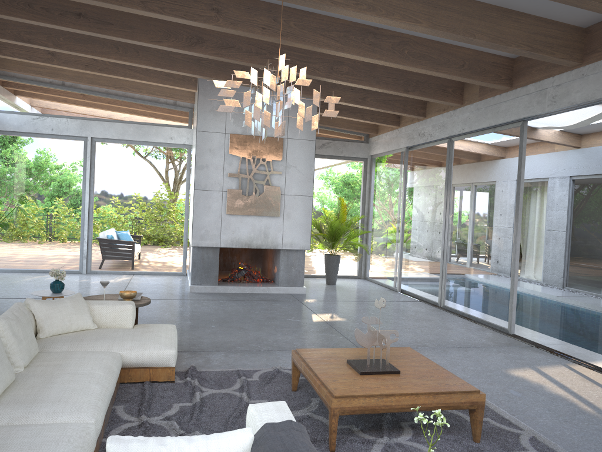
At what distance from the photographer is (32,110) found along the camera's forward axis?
9967 millimetres

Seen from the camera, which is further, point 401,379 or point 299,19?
point 299,19

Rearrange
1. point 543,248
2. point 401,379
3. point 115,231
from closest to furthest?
point 401,379
point 115,231
point 543,248

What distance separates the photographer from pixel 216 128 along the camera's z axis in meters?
8.68

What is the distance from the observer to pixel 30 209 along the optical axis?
32.9ft

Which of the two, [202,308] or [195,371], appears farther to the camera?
[202,308]

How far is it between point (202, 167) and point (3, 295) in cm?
351

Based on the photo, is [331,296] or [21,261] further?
[21,261]

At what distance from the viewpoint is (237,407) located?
12.4ft

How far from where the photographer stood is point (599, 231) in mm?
10667

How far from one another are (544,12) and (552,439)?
158 inches

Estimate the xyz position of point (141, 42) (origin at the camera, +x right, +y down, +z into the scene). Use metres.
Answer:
(-2.03, -2.35, 6.66)

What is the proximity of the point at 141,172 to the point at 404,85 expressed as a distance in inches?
222

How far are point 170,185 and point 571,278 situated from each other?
8811mm

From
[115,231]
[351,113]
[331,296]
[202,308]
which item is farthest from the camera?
[115,231]

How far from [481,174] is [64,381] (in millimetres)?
6120

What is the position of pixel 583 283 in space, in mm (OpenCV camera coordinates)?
(5982, 1226, 11041)

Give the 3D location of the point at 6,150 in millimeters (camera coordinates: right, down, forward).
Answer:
(-5586, -1423, 9897)

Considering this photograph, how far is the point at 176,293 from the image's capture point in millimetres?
8541

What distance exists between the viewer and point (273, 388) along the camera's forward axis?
4.24 meters

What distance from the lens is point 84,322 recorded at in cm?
456

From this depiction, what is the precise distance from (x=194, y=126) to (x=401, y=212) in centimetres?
425

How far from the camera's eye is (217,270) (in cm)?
892
